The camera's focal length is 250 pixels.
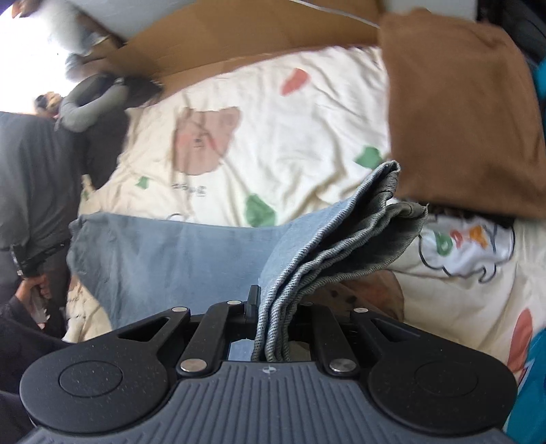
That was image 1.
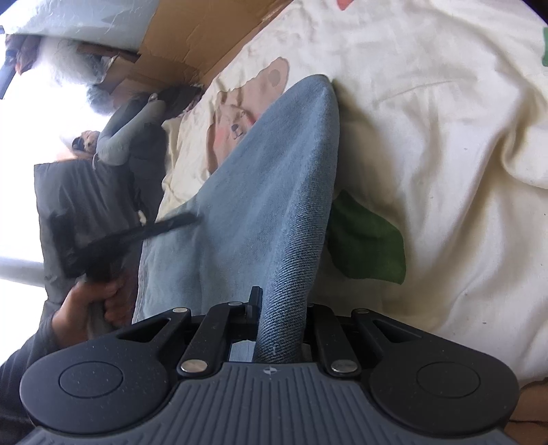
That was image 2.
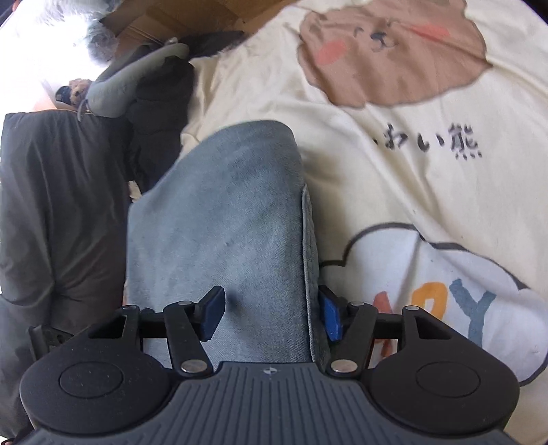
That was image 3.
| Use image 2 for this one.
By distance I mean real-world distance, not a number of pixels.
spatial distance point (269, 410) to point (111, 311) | 29.8 centimeters |
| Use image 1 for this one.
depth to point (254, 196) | 46.0 centimeters |
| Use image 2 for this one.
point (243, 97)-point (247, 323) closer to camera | point (247, 323) |
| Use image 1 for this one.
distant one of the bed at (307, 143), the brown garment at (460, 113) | the bed |
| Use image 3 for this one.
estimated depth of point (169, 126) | 38.0 centimeters |
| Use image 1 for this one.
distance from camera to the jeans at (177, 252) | 51.7 centimeters |
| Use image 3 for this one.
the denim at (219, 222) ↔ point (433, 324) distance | 12.4 centimeters |
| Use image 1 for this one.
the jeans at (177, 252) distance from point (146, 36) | 67.2 centimeters |
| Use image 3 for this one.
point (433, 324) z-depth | 7.1 centimeters |
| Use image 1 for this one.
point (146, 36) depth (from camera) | 51.7 centimeters |
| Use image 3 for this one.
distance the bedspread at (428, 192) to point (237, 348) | 14.2 centimeters |
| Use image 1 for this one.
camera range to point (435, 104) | 25.3 centimeters |
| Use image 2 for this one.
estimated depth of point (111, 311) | 25.8 centimeters |
